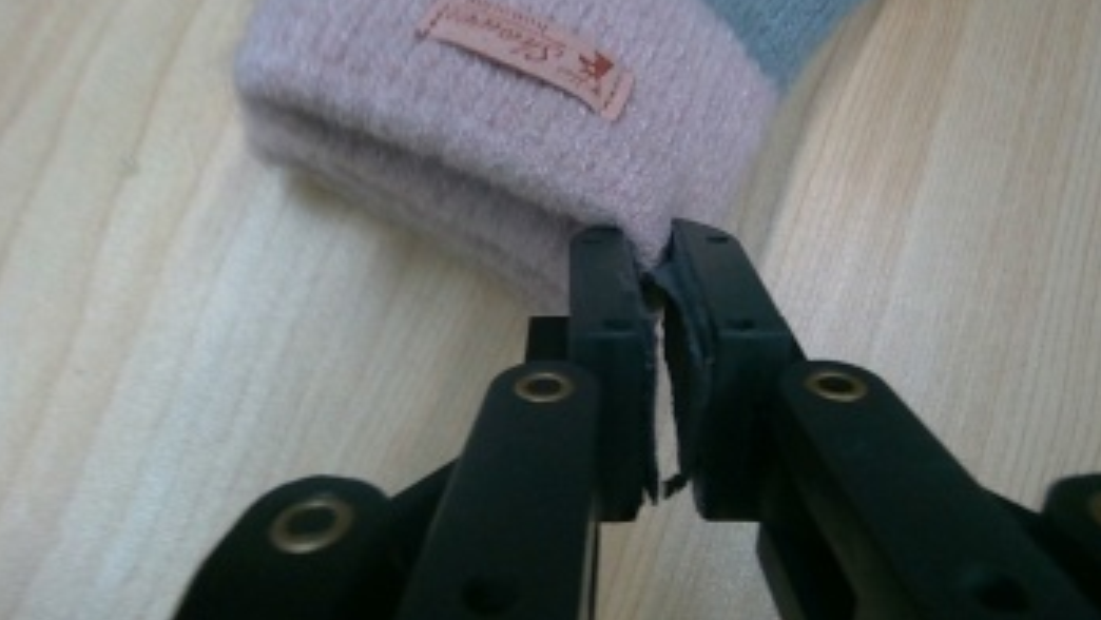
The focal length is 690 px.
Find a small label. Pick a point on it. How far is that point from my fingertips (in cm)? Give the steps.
Where the fingertips would meet: at (631, 264), depth ≈ 10.8 cm
Small label: at (469, 20), depth ≈ 10.6 cm
Ahead = object depth - fingertip depth = 10.6 - 10.8 = -0.2 cm
Right of the fingertips ≈ -2.5 cm
Down from the fingertips ≈ -3.8 cm
Straight-line distance = sqrt(ahead^2 + right^2 + down^2) = sqrt((-0.2)^2 + (-2.5)^2 + (-3.8)^2) = 4.6 cm
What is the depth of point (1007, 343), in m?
0.141
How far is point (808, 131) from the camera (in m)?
0.150
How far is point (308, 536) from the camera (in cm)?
5.9
